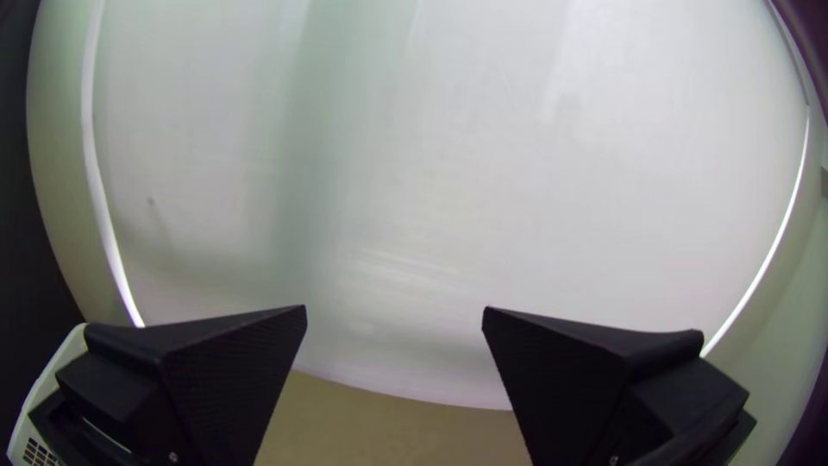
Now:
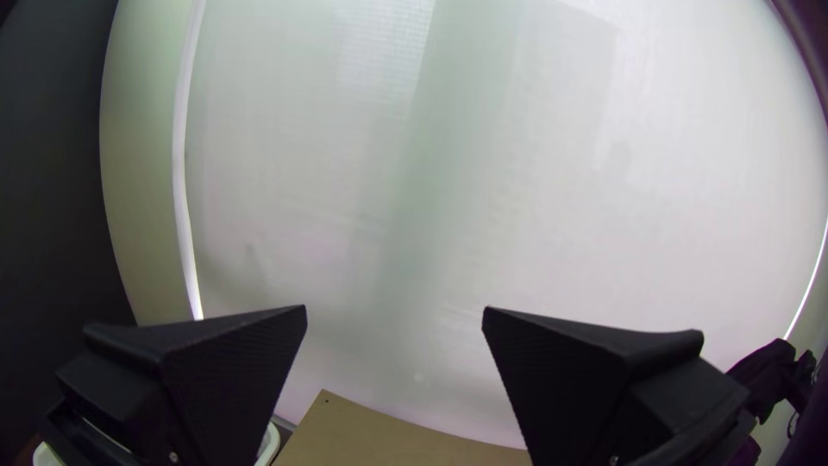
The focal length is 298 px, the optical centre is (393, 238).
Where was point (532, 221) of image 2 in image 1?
[438, 138]
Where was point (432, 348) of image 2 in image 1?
[343, 293]
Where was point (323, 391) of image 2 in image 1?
hidden
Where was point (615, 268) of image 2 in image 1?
[548, 196]
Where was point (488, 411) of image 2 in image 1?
[419, 362]
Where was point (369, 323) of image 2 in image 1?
[273, 269]
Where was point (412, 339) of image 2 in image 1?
[320, 284]
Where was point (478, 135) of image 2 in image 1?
[367, 43]
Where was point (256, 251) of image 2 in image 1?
[158, 204]
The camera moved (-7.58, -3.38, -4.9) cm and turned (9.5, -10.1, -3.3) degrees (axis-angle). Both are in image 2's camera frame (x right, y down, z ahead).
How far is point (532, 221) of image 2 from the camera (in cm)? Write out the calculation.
Same point in image 1: (438, 138)
Lens distortion: too large to triangulate
Estimated depth ≈ 38.4 cm
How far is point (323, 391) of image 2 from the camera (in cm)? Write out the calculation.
Same point in image 1: hidden, so can't triangulate
Estimated depth ≈ 57.3 cm
